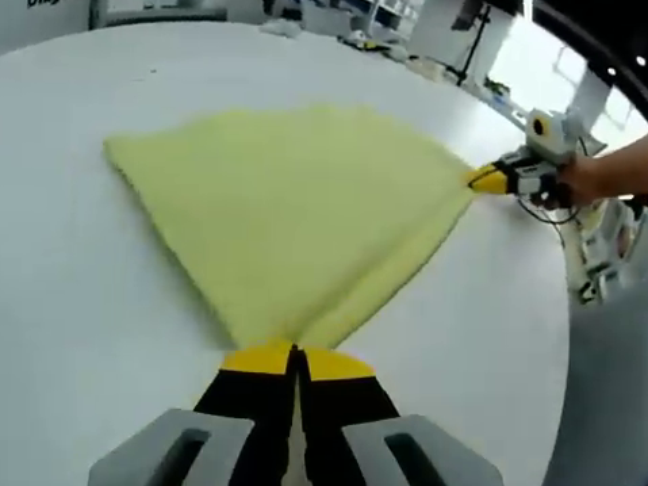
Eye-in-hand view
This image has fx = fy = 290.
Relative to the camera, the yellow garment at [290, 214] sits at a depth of 186 millimetres.
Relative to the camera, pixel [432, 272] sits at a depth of 198 millimetres.
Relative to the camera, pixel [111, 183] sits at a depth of 151 millimetres.
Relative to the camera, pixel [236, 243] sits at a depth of 155 millimetres.
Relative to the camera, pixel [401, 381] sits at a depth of 134 millimetres.
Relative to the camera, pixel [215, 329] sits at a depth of 121 millimetres.
